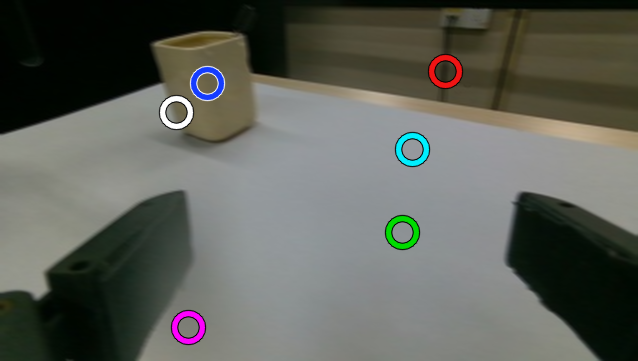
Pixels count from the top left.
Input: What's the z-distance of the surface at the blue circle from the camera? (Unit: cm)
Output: 34.4 cm.
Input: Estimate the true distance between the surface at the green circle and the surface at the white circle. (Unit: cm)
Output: 29.7 cm.
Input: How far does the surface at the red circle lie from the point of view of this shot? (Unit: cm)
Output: 137.7 cm.
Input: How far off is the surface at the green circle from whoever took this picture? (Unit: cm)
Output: 24.4 cm.
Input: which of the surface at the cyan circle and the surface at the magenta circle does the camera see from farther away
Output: The surface at the cyan circle.
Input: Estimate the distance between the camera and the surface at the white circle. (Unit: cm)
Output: 38.7 cm.
